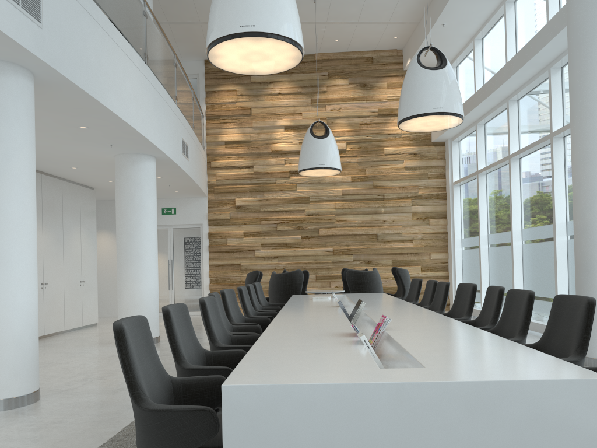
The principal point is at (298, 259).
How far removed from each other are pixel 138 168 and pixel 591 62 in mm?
6441

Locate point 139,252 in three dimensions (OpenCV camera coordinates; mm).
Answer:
(-2569, -122, 8331)

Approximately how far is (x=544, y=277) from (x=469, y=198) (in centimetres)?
386

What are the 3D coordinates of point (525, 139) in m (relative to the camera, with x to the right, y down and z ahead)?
(4.12, -2.18, 9.38)

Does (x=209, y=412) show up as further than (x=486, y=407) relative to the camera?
Yes

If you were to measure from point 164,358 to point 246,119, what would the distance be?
817cm

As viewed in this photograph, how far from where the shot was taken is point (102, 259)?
45.0ft

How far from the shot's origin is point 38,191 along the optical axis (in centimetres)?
949

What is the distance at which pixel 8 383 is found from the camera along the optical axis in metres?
4.56

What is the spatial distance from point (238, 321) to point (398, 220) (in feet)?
27.1

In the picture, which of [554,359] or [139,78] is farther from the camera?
[139,78]

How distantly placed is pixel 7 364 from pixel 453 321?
384 centimetres

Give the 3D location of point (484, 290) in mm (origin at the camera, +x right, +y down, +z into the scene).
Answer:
(4023, 670, 11203)

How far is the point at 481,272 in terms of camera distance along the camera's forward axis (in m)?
11.2

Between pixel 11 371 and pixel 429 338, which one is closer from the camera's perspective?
pixel 429 338

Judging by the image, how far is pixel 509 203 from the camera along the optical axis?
1011 centimetres

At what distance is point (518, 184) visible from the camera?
965 cm

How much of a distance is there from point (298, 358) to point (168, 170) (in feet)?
26.3

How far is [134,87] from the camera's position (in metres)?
6.97

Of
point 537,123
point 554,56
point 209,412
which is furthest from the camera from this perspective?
point 537,123

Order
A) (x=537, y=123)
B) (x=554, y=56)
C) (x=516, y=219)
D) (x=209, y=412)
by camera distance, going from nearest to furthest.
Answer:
(x=209, y=412)
(x=554, y=56)
(x=537, y=123)
(x=516, y=219)

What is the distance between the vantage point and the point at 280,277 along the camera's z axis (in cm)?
910

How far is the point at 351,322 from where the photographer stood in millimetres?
5286
